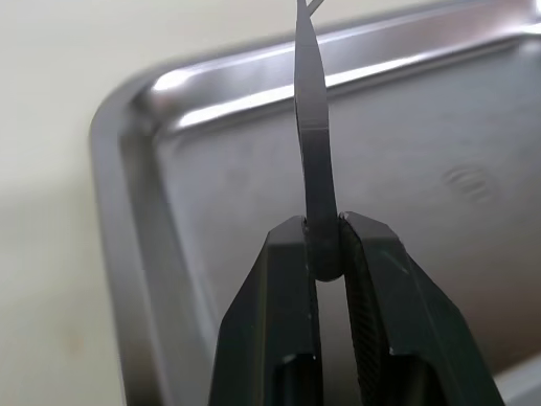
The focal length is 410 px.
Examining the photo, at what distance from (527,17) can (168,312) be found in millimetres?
270

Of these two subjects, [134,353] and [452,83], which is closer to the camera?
[134,353]

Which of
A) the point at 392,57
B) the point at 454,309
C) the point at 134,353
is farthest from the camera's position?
the point at 392,57

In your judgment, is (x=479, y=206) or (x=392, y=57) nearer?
(x=479, y=206)

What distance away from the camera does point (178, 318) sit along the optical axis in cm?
14.6

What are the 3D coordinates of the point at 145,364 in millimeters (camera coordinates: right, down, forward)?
(-37, 48, 126)

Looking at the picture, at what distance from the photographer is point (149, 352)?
0.130 meters

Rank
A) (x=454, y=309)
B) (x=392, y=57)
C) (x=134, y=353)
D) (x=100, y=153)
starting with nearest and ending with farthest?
(x=454, y=309), (x=134, y=353), (x=100, y=153), (x=392, y=57)

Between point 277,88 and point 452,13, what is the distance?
0.366 ft

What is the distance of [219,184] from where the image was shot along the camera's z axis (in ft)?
0.629

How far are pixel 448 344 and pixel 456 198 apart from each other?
139 millimetres

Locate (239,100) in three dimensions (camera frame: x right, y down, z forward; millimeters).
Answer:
(-16, -53, 215)

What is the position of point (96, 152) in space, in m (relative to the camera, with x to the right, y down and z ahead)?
(-0.075, -0.022, 0.181)

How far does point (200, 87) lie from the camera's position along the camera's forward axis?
0.201 m

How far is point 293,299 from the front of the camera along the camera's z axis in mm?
67

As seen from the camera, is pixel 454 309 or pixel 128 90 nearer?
pixel 454 309

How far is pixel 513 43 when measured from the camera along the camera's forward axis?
253mm

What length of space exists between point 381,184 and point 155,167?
106 mm

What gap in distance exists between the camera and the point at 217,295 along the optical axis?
158 mm

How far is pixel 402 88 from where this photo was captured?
0.238m

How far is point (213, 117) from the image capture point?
0.698 ft

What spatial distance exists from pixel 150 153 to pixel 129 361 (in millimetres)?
102

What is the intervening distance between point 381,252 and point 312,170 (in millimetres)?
31
